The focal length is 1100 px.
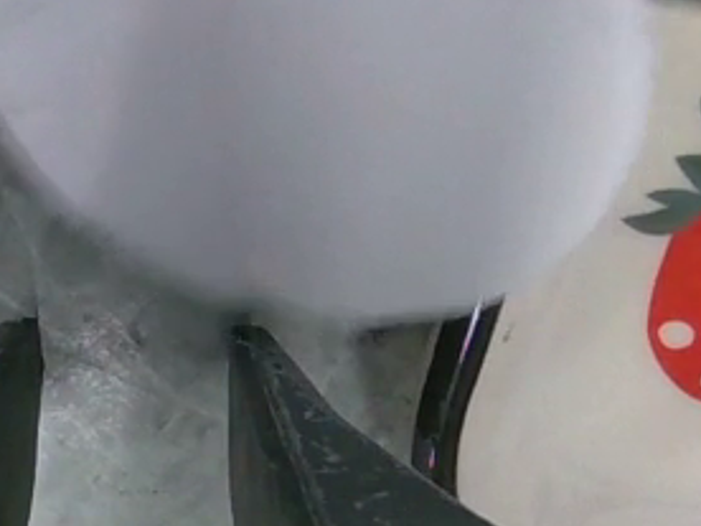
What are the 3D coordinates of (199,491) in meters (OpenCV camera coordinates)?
(-0.023, 0.035, 0.167)

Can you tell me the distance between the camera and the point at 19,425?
0.124 m

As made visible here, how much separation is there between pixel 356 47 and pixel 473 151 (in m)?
0.017

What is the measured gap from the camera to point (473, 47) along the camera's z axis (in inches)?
4.48

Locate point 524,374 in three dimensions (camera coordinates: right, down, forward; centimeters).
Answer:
(2.4, 1.6, 16.2)

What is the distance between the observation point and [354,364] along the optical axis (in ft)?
0.528

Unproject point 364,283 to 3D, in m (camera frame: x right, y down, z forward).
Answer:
(0.001, 0.002, 0.129)

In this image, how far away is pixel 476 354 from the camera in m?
0.141

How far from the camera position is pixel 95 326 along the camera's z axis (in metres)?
0.148

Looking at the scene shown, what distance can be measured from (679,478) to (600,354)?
2.9cm

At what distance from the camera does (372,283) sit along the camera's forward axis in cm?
12.9

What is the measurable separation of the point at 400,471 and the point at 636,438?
8.7 cm

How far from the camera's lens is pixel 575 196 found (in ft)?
0.412

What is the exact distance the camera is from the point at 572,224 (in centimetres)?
12.8

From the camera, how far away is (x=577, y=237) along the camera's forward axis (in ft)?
0.425
